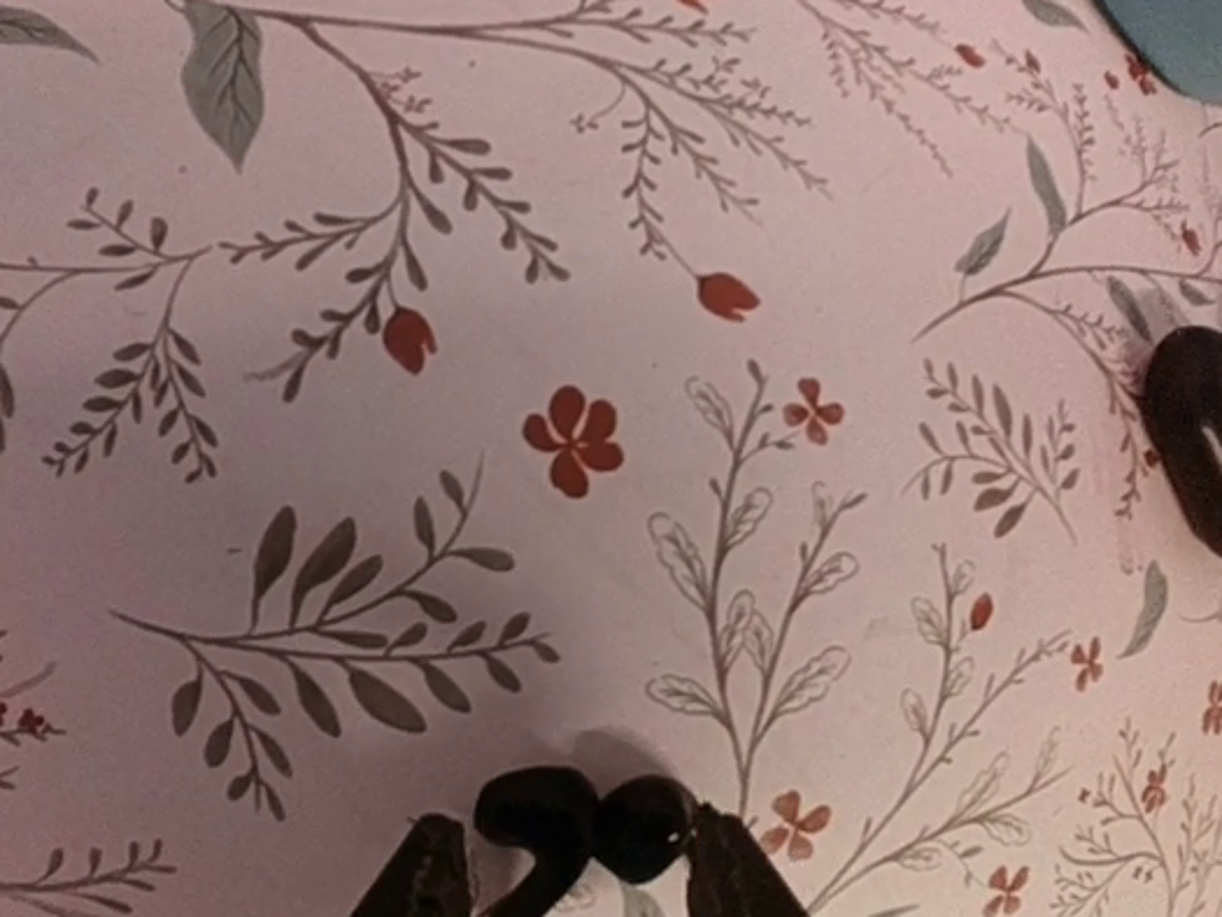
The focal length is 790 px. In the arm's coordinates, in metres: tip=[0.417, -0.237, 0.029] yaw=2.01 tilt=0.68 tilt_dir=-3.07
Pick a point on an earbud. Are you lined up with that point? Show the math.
Earbud: pixel (529, 813)
Spot straight below the gripper: (550, 815)
Offset right in the image ≈ -0.002 m
Offset up in the image ≈ 0.000 m
Image right, in the arm's axes = (cos(yaw), sin(yaw)) = (cos(2.01), sin(2.01)) = (-0.425, 0.905)
Image up, in the arm's axes = (-sin(yaw), cos(yaw)) = (-0.905, -0.425)
Move = offset right · image right + offset up · image up = -0.002 · (-0.425, 0.905) + 0.000 · (-0.905, -0.425) = (0.001, -0.002) m
New position = tip + move = (0.417, -0.237) + (0.001, -0.002) = (0.418, -0.239) m
Length of the move = √(0.001² + (-0.002)²) = 0.002 m
Lined up (within 0.02 m)? 0.002 < 0.02, so yes
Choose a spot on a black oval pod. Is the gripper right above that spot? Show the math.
Black oval pod: pixel (1218, 438)
Spot straight below the gripper: (550, 815)
Offset right in the image ≈ 0.163 m
Offset up in the image ≈ 0.063 m
Image right, in the arm's axes = (cos(yaw), sin(yaw)) = (cos(2.01), sin(2.01)) = (-0.425, 0.905)
Image up, in the arm's axes = (-sin(yaw), cos(yaw)) = (-0.905, -0.425)
Move = offset right · image right + offset up · image up = 0.163 · (-0.425, 0.905) + 0.063 · (-0.905, -0.425) = (-0.126, 0.121) m
New position = tip + move = (0.417, -0.237) + (-0.126, 0.121) = (0.291, -0.116) m
Length of the move = √((-0.126)² + 0.121²) = 0.175 m
Lined up (within 0.02 m)? 0.175 ≥ 0.02, so no
